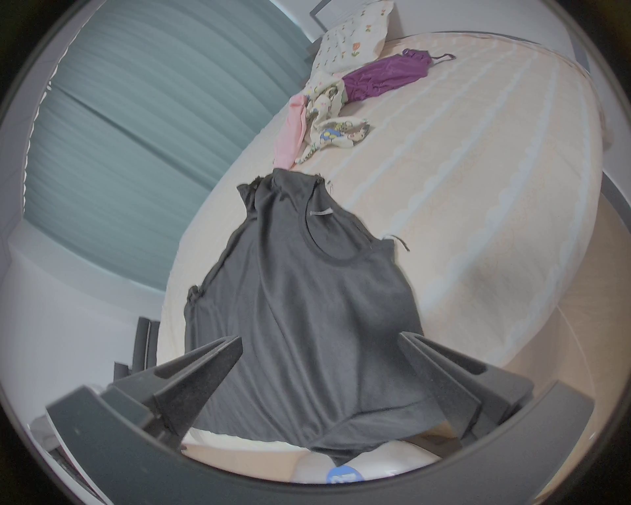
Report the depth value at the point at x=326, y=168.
29.2cm

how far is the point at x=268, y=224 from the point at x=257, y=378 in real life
25.6cm

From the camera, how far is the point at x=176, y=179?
121.9cm

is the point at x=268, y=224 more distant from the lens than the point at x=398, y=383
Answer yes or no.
yes

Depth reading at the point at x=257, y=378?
19.4cm

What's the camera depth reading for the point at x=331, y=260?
19.9cm

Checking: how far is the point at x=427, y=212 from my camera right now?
15.2cm

